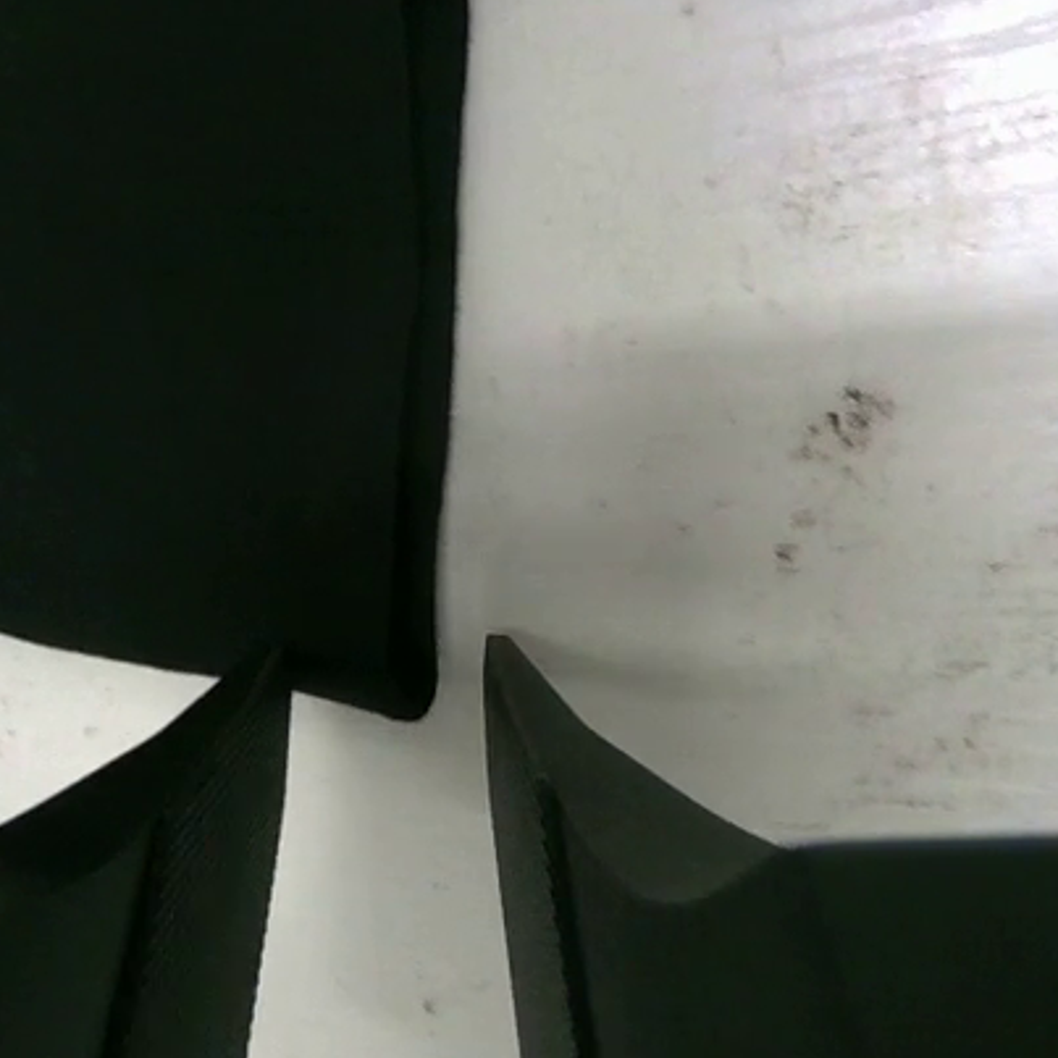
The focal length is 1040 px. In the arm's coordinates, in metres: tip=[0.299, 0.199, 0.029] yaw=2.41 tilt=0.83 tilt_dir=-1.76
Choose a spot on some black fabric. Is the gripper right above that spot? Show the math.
Black fabric: pixel (14, 224)
Going straight down, the gripper lands at: (417, 645)
Offset right in the image ≈ -0.076 m
Offset up in the image ≈ 0.066 m
Image right, in the arm's axes = (cos(yaw), sin(yaw)) = (cos(2.41), sin(2.41)) = (-0.744, 0.668)
Image up, in the arm's axes = (-sin(yaw), cos(yaw)) = (-0.668, -0.744)
Move = offset right · image right + offset up · image up = -0.076 · (-0.744, 0.668) + 0.066 · (-0.668, -0.744) = (0.012, -0.100) m
New position = tip + move = (0.299, 0.199) + (0.012, -0.100) = (0.311, 0.099) m
Distance to move = √(0.012² + (-0.100)²) = 0.101 m
Lined up (within 0.02 m)? 0.101 ≥ 0.02, so no
